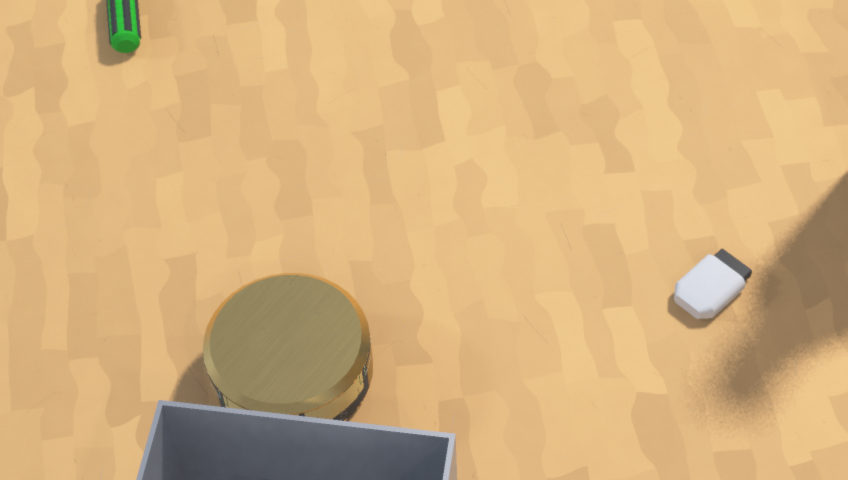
**Question:** If I drew a straight line from point (x=395, y=463) to the plug seen at (x=711, y=284), how long would it be? Answer in meters.
**Answer:** Just about 0.203m.

**Question:** what depth is the plug seen at (x=711, y=284) at
Answer in meters.
**Answer:** Roughly 0.855m from the viewpoint.

**Question:** How much distance separates the camera from the can seen at (x=289, y=348)? Answer in meters.
**Answer:** Roughly 0.812m.

**Question:** how about point (x=168, y=413), is it farther than 0.4m from the camera
Answer yes or no.
**Answer:** Yes.

